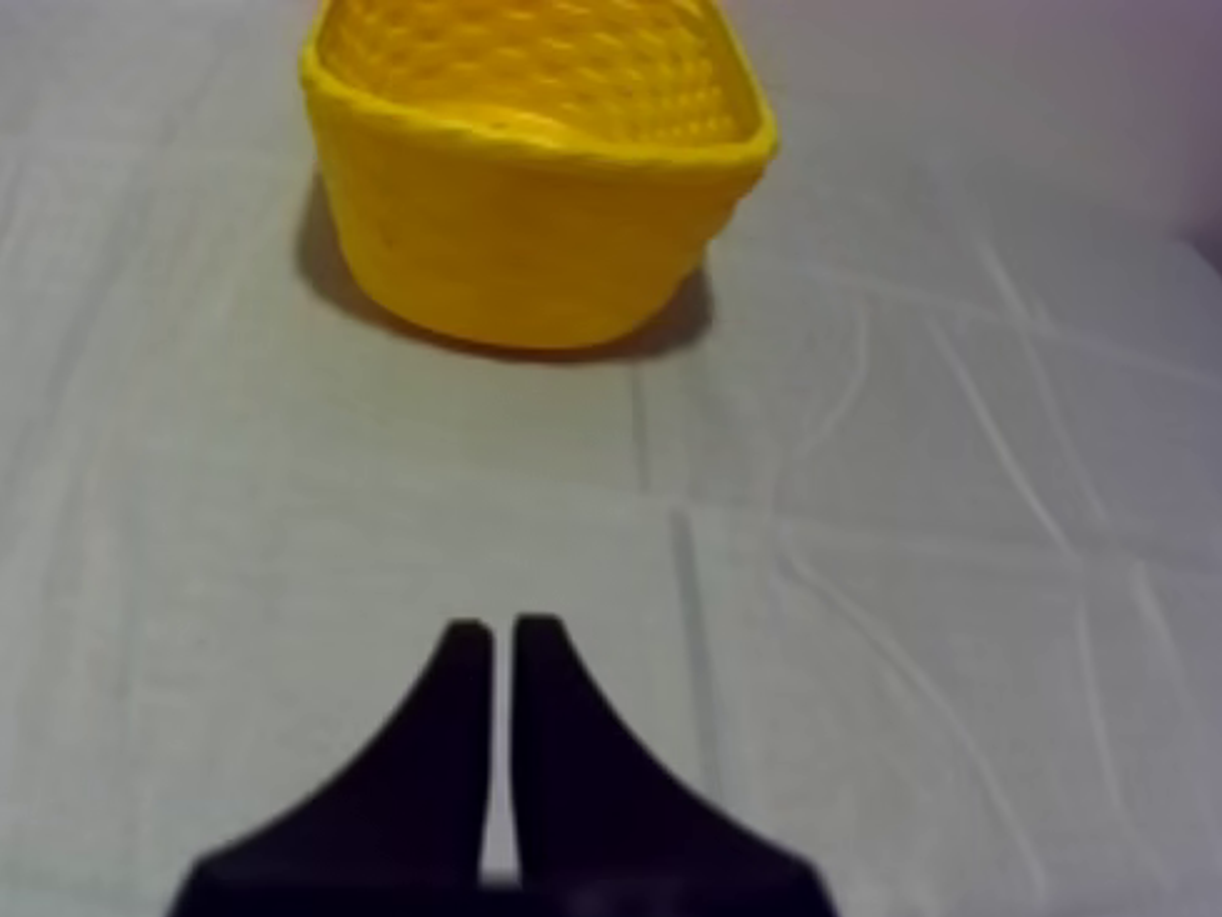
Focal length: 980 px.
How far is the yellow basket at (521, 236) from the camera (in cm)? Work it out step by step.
True size ≈ 16.0 cm
Opposite edges: (321, 176), (760, 176)
Apparent size = 760 - 321 = 439 px
Distance = focal length · true size / apparent size = 980 · 16.0 / 439 = 35.7 cm
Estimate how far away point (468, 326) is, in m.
0.371
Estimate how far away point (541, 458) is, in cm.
35.4
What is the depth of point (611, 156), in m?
0.301
